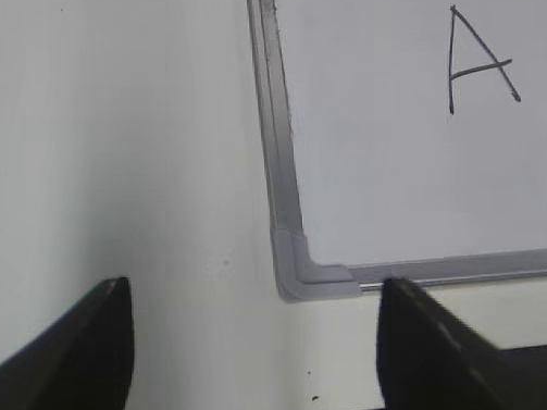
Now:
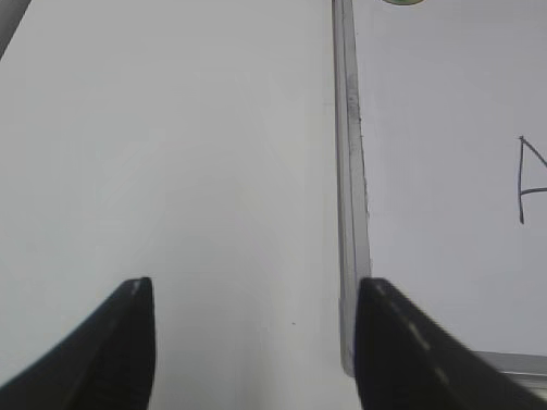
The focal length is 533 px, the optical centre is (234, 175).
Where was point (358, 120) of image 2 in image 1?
[273, 10]
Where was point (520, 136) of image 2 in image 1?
[451, 6]
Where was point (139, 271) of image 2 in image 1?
[54, 235]
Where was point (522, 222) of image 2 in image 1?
[452, 113]
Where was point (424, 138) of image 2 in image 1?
[347, 24]
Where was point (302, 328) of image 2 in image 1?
[237, 269]
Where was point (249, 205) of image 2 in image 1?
[163, 137]
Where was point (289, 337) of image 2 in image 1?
[224, 281]
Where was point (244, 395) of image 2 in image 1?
[186, 348]
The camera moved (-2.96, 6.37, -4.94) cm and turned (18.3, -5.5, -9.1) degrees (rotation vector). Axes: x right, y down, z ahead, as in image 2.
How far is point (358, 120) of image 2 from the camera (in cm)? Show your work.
Match in image 1: (273, 10)
Lens distortion: small
Without the rotation = (273, 10) rotated by (-18.3, 5.5, 9.1) degrees = (334, 196)
Disparity in y = 196 - 120 = 76 px
Pixels from centre = 196 - 175 = 21 px
Depth = (focal length * move down - pixels from centre * move ahead) / disparity = (533 * 6.37 - 21 * (-4.94)) / 76 = (3395.21 - (-103.74)) / 76 = 3498.95 / 76 = 46.0 cm
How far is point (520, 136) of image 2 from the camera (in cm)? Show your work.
Match in image 1: (451, 6)
Lens distortion: small
Without the rotation = (451, 6) rotated by (-18.3, 5.5, 9.1) degrees = (515, 218)
Disparity in y = 218 - 136 = 82 px
Pixels from centre = 218 - 175 = 43 px
Depth = (focal length * move down - pixels from centre * move ahead) / disparity = (533 * 6.37 - 43 * (-4.94)) / 82 = (3395.21 - (-212.42)) / 82 = 3607.63 / 82 = 44.0 cm
